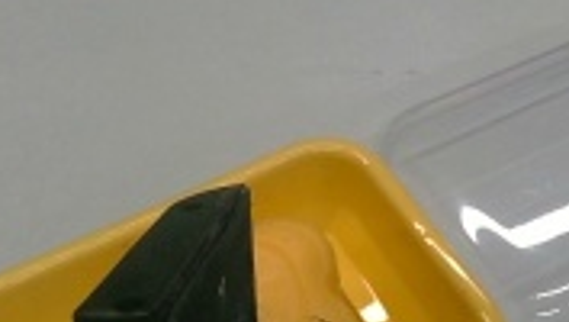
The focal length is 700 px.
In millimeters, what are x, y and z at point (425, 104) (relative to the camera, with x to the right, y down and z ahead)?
(54, -21, 260)

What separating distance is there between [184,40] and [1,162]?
82 millimetres

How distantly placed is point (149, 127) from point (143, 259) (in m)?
0.185

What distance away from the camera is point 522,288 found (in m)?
0.209

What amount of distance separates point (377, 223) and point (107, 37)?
14.9 cm

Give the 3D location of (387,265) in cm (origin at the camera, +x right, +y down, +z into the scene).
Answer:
(3.1, 3.1, 20.0)

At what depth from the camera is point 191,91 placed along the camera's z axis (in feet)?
0.891

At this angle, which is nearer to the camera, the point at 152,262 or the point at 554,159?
the point at 152,262

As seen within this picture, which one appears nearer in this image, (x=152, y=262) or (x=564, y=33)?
(x=152, y=262)

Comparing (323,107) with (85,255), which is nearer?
(85,255)

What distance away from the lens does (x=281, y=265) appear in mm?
169

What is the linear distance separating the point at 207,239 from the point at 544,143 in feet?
0.628

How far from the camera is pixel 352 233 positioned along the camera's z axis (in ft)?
0.688

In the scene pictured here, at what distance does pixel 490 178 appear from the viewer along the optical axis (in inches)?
9.30

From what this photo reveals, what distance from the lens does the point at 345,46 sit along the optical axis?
282mm

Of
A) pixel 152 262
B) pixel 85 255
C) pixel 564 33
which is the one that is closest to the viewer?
pixel 152 262

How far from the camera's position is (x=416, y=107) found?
0.259 m

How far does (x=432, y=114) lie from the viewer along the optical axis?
0.841 feet

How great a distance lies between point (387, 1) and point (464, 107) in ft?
0.218

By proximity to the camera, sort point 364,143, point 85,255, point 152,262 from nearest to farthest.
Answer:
point 152,262 → point 85,255 → point 364,143

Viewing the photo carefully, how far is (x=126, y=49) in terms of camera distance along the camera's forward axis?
28.8 cm

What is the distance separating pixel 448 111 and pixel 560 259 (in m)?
0.072

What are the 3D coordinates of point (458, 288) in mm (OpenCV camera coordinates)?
(45, 33, 173)
